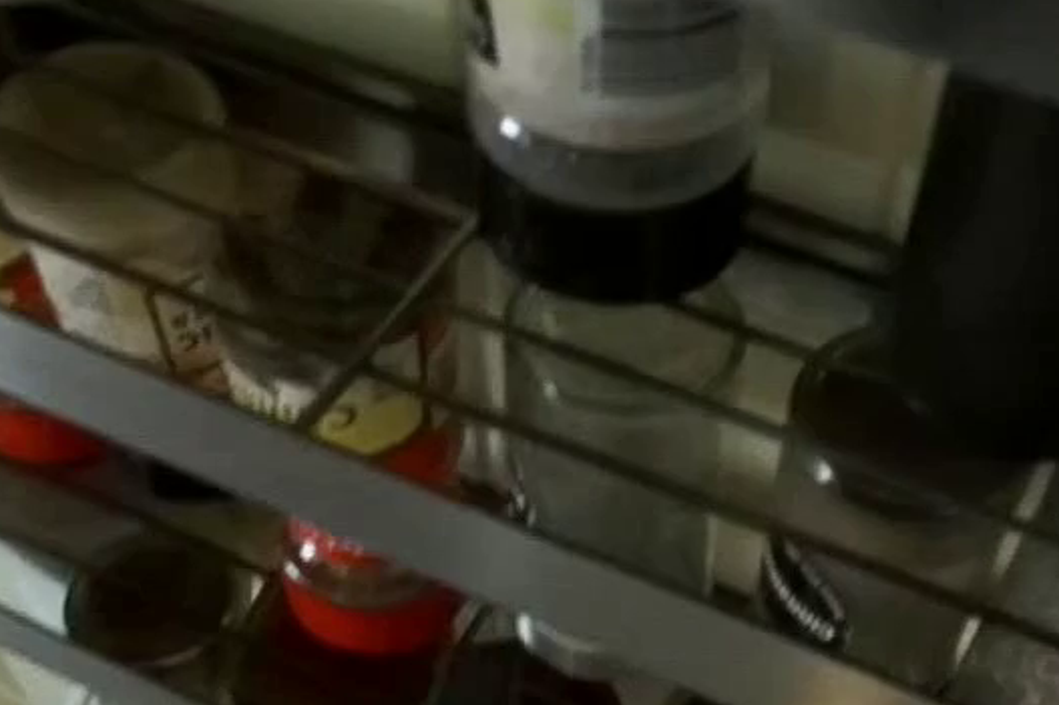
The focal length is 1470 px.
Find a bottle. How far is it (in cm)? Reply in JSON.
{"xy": [615, 55], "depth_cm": 19.2}
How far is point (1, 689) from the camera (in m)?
0.752
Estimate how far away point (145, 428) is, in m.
0.244
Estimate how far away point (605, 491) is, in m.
0.238
